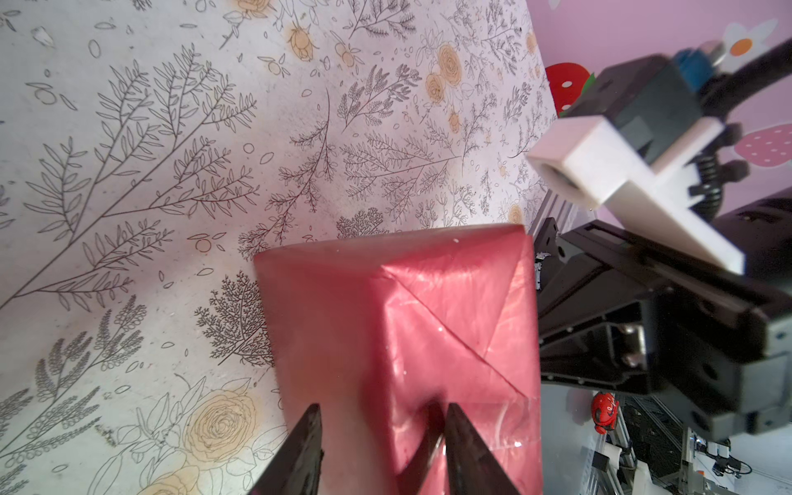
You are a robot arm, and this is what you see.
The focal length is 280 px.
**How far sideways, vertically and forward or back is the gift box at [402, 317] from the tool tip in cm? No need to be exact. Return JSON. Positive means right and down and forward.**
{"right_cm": 1, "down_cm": -4, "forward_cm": 0}

